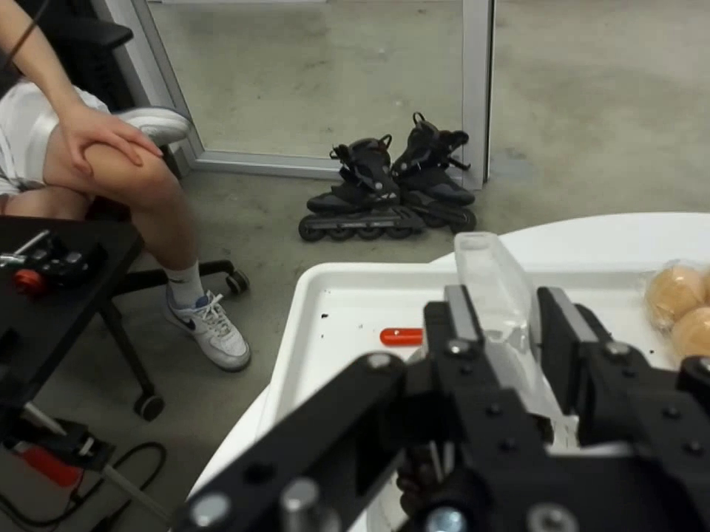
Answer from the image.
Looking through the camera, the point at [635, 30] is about 2.47m away.
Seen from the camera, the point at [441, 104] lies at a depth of 2.16m.
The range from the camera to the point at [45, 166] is 1.09m.
